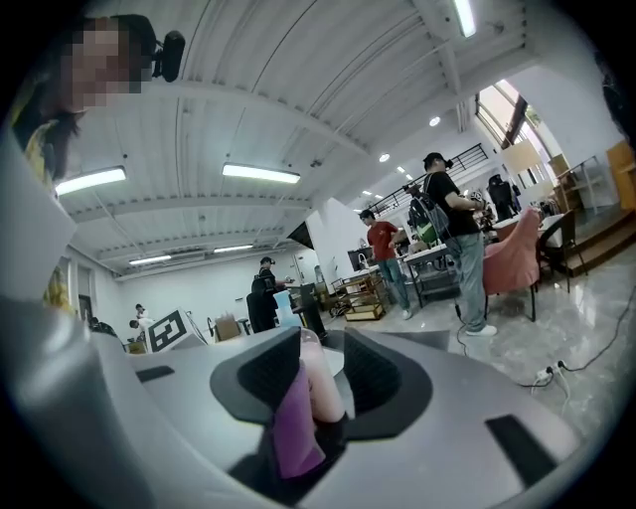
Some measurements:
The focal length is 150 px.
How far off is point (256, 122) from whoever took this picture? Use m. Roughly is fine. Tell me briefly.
The distance between the lens and point (256, 122) is 1.4 m.
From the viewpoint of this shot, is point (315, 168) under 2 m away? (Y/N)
N
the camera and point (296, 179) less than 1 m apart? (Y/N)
N
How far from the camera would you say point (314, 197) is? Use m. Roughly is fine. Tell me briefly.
Relative to the camera, point (314, 197) sits at a depth of 3.7 m.
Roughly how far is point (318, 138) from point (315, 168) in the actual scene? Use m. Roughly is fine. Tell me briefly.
Going straight from point (318, 138) to point (315, 168) covers 0.7 m.
